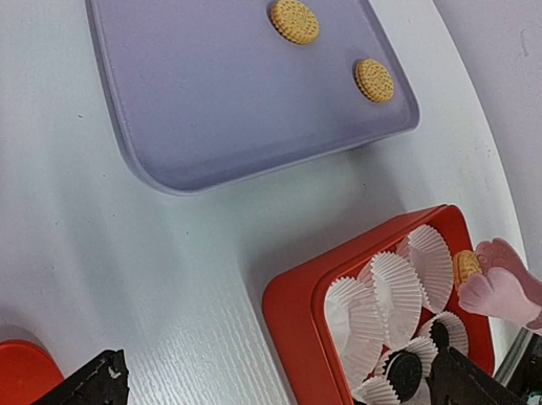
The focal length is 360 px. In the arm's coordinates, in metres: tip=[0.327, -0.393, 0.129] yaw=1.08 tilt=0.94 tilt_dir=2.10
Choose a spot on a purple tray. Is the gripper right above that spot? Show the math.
Purple tray: at (218, 102)
Going straight down, the gripper lands at: (157, 337)
Error right in the image ~ 0.026 m
Error up in the image ~ 0.157 m
Image right, in the arm's axes = (cos(yaw), sin(yaw)) = (cos(1.08), sin(1.08)) = (0.471, 0.882)
Image up, in the arm's axes = (-sin(yaw), cos(yaw)) = (-0.882, 0.471)
Move = error right * image right + error up * image up = 0.026 * (0.471, 0.882) + 0.157 * (-0.882, 0.471) = (-0.126, 0.097) m
New position = tip + move = (0.327, -0.393) + (-0.126, 0.097) = (0.201, -0.296) m
Distance to move = sqrt((-0.126)**2 + 0.097**2) = 0.159 m
Lined up (within 0.02 m)? 0.159 >= 0.02, so no
